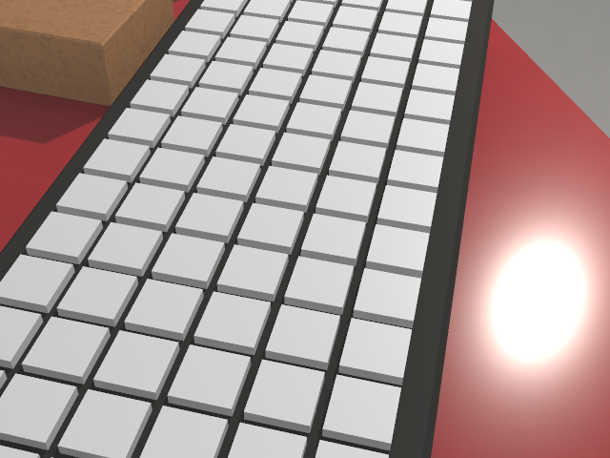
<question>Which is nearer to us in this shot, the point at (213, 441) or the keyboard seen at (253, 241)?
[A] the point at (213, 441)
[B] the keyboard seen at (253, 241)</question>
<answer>[A] the point at (213, 441)</answer>
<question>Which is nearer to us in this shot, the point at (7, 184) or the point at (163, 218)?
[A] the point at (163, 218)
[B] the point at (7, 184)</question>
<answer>[A] the point at (163, 218)</answer>
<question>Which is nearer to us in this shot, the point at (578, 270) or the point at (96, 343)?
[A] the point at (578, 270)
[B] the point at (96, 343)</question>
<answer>[B] the point at (96, 343)</answer>
